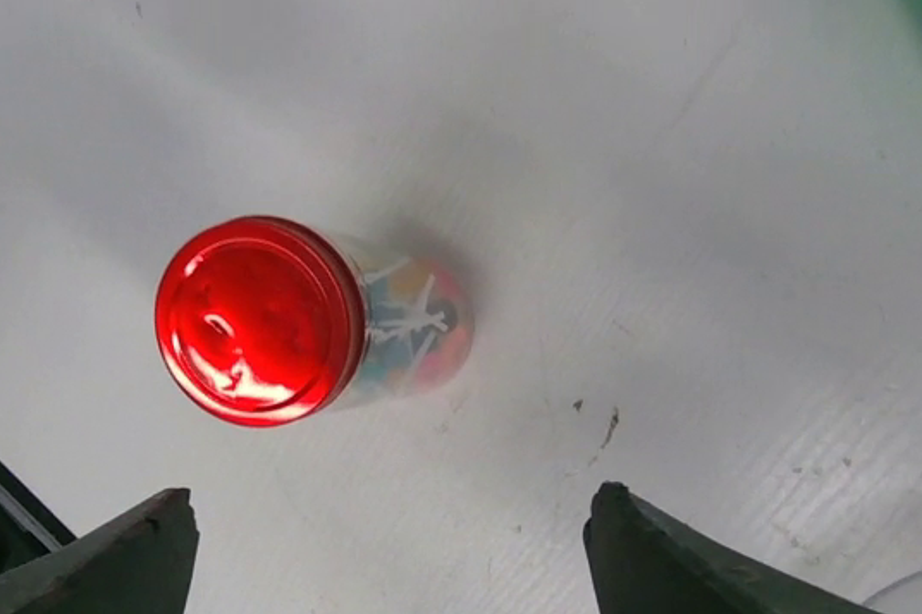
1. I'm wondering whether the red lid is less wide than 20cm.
yep
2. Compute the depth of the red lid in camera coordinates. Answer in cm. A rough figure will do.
~22cm
